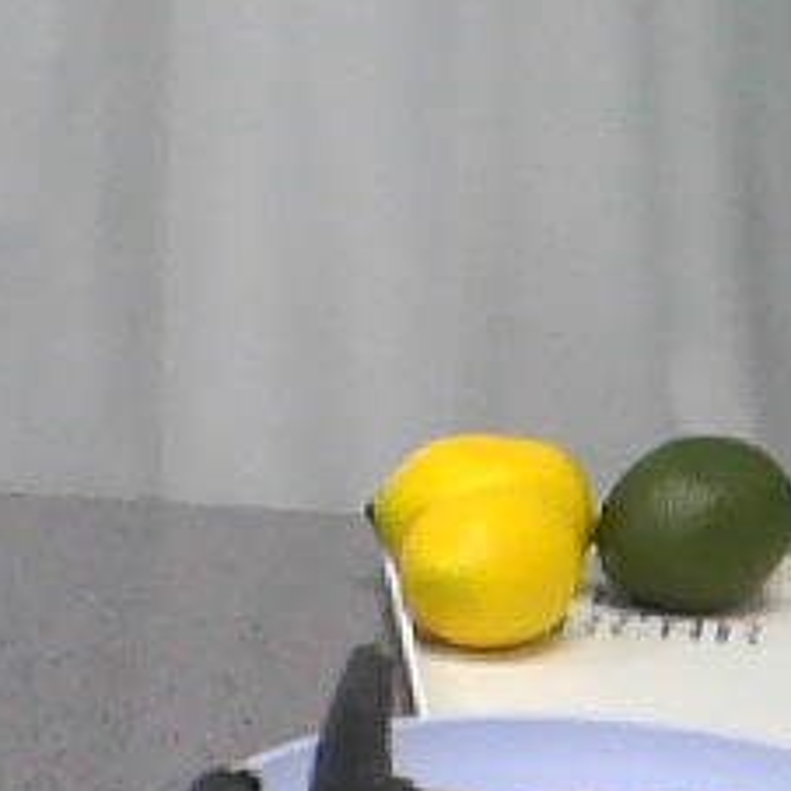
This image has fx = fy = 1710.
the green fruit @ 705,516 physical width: 6.6 cm.
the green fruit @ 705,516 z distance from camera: 64.8 cm.
